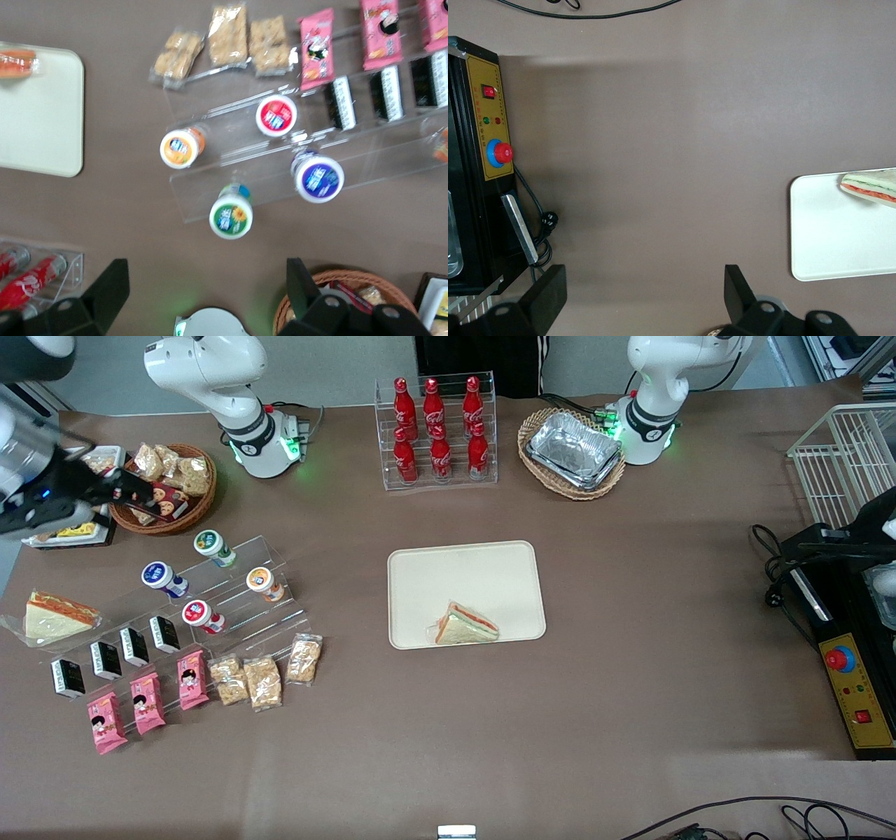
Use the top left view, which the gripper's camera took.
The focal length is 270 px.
How far does the hand have to reach forward to get level with the green gum at pixel (231, 215), in centimeters? -> 19 cm
Does the green gum at pixel (231, 215) appear on the right-hand side relative to the gripper? Reply YES or NO. -> YES
